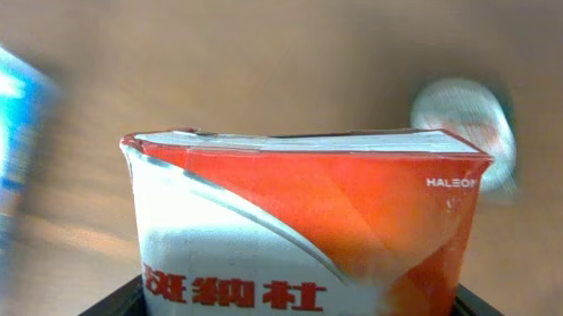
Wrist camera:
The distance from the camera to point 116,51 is 31cm.
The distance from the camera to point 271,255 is 7cm.
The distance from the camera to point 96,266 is 27cm.
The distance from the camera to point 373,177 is 7cm.
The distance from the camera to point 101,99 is 30cm.
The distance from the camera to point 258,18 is 30cm.
